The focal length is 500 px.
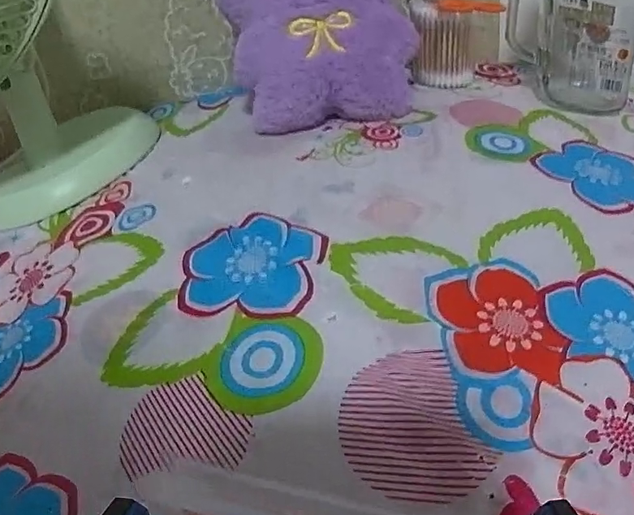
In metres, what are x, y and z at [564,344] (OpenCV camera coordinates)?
(0.100, 0.032, 0.183)

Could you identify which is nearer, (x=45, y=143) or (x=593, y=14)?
(x=593, y=14)

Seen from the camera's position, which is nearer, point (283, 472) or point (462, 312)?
point (283, 472)

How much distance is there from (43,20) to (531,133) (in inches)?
13.18

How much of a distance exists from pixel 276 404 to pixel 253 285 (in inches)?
2.81

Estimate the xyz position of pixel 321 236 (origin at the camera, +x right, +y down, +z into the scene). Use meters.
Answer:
(0.002, -0.011, 0.258)

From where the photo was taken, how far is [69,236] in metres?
0.312

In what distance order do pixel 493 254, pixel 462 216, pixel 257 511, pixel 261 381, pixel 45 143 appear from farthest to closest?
pixel 45 143, pixel 462 216, pixel 493 254, pixel 261 381, pixel 257 511

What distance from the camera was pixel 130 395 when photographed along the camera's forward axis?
0.194 meters

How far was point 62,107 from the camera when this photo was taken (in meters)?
0.476

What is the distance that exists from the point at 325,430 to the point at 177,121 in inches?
13.88

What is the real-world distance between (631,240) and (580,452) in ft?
0.452

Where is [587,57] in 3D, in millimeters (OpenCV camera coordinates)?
(204, -168, 330)

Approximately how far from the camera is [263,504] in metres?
0.149

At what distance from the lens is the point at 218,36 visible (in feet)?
1.494

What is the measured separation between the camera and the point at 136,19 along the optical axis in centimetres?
43.3

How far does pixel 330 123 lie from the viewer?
1.227ft

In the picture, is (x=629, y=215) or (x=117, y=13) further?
(x=117, y=13)

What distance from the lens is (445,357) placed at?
186 mm

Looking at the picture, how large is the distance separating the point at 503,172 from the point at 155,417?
237 mm

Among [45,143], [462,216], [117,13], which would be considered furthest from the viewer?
[117,13]

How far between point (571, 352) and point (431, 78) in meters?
0.307

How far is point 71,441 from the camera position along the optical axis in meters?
0.180
